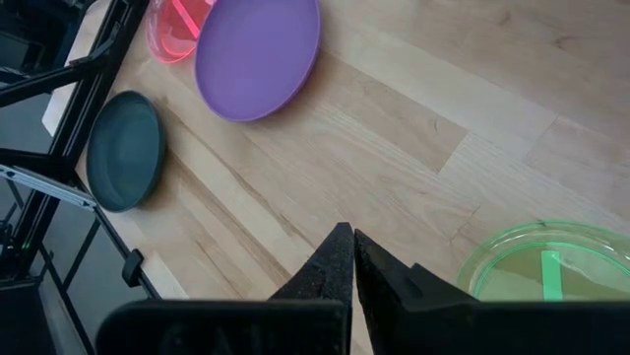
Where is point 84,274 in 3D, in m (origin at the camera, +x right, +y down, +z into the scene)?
(-1.531, 0.622, 2.078)

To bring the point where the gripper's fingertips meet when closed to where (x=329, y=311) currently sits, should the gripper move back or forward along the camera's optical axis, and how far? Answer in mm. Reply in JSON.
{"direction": "back", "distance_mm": 74}

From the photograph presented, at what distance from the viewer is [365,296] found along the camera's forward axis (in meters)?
0.089

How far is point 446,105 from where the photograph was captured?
304mm

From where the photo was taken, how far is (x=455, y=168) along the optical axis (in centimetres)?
29.7

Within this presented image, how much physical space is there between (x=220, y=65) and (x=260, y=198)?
0.622 ft

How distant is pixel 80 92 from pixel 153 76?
0.178m

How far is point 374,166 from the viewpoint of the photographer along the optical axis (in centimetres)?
33.3

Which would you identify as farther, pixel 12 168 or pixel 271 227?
pixel 12 168

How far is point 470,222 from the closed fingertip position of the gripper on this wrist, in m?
0.219

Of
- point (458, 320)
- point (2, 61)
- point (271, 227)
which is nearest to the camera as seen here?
point (458, 320)

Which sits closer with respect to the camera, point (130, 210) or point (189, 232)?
point (189, 232)

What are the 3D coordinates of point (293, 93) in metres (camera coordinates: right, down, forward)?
(-0.027, -0.099, 0.366)

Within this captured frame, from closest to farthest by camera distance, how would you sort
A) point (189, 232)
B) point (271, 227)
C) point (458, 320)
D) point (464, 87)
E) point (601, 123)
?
point (458, 320)
point (601, 123)
point (464, 87)
point (271, 227)
point (189, 232)

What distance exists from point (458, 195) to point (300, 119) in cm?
19.3

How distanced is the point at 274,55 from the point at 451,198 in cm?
26.7

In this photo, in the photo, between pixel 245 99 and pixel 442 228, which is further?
pixel 245 99

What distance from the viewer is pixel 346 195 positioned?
34.5cm

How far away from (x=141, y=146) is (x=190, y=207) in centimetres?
14.8

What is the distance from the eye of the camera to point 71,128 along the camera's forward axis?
602 millimetres

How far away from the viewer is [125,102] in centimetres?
51.5

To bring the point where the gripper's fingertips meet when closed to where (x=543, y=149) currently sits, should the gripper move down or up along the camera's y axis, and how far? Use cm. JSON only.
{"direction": "up", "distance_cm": 4.4}

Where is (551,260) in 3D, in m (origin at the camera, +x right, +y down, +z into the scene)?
(0.190, 0.066, 0.256)

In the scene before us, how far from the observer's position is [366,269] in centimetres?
8.3

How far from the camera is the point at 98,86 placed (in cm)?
56.5

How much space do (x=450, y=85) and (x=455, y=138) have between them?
0.170ft

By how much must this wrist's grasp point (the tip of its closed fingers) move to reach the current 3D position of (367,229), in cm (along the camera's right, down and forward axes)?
(4.2, 3.3, 22.2)
